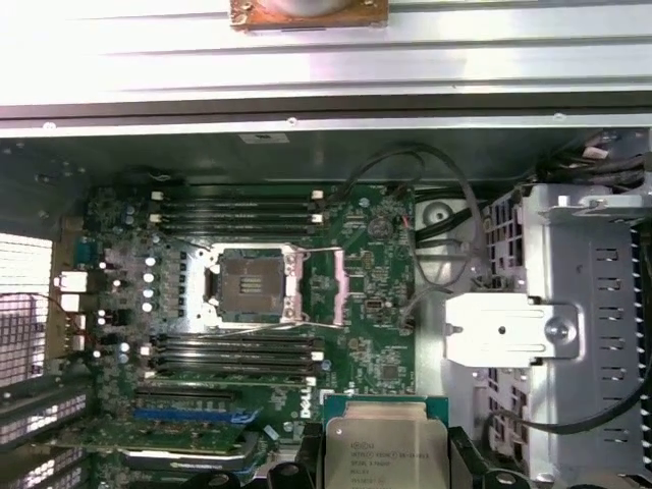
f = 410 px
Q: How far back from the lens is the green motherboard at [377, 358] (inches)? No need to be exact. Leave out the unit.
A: 14
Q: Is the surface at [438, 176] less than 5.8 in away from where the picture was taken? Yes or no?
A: No
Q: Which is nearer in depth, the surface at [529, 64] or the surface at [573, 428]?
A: surface at [573, 428]
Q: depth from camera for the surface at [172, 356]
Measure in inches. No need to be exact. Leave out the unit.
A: 14
